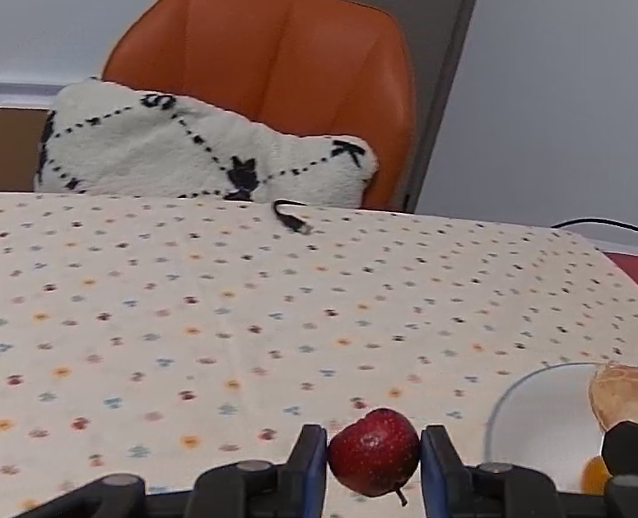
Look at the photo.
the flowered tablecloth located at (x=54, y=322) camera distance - 32 cm
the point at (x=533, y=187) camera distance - 144 cm
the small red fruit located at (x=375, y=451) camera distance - 15 cm
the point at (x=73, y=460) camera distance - 24 cm
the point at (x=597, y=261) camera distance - 56 cm
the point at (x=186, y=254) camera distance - 42 cm
